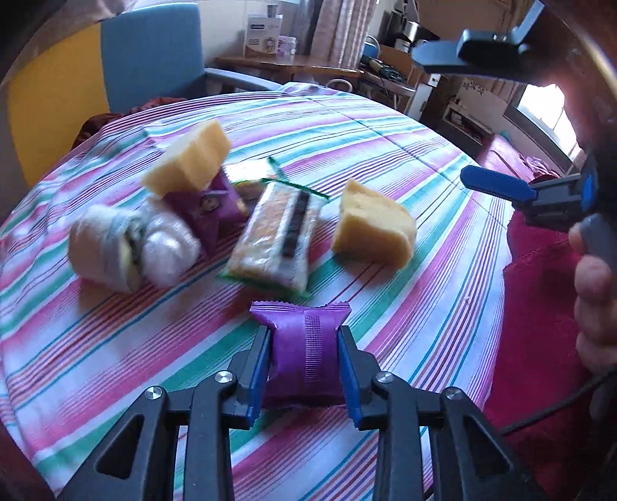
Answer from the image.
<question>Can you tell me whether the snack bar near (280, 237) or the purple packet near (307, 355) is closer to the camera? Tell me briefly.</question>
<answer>Going with the purple packet.</answer>
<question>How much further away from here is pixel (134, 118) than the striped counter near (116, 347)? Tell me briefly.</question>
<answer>Something like 14.7 centimeters.</answer>
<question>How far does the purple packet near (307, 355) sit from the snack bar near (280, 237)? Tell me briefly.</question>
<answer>Roughly 8.1 centimeters in a straight line.</answer>
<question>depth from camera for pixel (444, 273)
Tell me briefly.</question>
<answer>Around 19.1 centimeters.</answer>
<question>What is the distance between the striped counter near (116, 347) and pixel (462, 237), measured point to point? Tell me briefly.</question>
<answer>Roughly 34.2 centimeters in a straight line.</answer>
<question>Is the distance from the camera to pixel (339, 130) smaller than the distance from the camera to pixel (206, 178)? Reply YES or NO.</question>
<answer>NO</answer>
